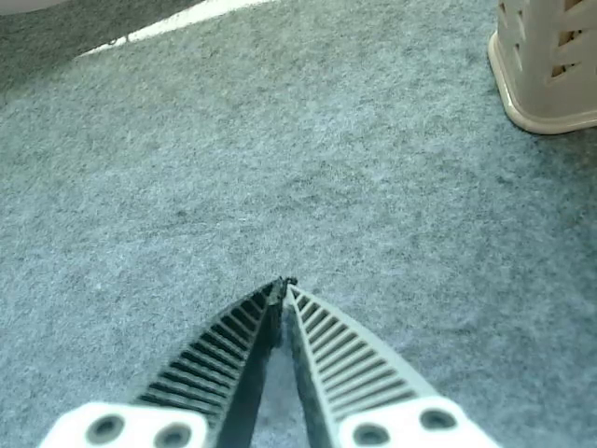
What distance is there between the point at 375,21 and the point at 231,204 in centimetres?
14.4

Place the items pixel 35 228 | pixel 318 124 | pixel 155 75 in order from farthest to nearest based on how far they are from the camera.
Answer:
pixel 155 75 > pixel 35 228 > pixel 318 124

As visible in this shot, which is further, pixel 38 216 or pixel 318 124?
pixel 38 216

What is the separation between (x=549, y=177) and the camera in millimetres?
175

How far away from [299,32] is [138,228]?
0.536ft

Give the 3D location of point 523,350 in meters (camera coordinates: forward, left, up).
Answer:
(0.150, -0.080, -0.045)

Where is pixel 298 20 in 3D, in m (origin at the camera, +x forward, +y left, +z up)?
(0.286, 0.000, 0.138)

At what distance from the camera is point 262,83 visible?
26.8cm

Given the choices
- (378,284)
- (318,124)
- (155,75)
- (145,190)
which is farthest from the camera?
(155,75)

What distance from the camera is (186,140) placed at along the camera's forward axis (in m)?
0.269

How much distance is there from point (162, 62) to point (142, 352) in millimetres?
220

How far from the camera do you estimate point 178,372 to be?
0.296ft

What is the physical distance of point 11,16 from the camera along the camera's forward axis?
47.5 cm

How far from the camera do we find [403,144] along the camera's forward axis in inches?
8.22

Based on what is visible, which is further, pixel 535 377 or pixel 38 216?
pixel 38 216

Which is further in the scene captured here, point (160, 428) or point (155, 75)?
point (155, 75)

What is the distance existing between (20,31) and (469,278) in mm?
511

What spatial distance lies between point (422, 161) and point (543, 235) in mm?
62

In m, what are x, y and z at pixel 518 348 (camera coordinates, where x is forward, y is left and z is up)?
(0.151, -0.079, -0.044)

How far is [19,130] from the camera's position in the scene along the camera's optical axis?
0.352 m

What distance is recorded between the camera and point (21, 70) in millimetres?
401

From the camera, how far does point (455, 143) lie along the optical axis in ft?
0.653

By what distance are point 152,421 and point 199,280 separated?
14.4cm
